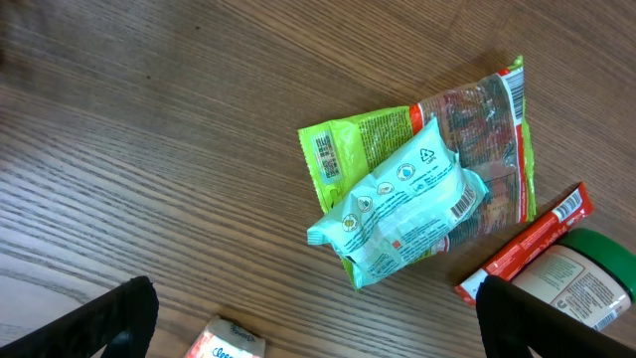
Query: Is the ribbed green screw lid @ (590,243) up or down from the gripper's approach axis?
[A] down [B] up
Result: A
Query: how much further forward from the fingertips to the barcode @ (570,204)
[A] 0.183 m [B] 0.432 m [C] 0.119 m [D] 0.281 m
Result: A
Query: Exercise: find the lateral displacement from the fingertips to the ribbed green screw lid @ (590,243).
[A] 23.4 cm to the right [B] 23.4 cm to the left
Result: A
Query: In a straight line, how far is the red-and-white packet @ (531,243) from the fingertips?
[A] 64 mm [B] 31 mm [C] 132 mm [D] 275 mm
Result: D
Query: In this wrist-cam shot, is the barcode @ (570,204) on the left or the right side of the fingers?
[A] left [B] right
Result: B
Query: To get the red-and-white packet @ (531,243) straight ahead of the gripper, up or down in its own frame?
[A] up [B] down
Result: B
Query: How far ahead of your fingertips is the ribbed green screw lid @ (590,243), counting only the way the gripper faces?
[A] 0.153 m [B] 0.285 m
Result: A
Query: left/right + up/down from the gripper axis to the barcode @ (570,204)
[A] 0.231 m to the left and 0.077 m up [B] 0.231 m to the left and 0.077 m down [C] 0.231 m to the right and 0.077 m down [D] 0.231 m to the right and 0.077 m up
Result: C
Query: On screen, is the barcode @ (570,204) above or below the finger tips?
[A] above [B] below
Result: A
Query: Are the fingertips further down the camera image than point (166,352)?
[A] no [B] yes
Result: A
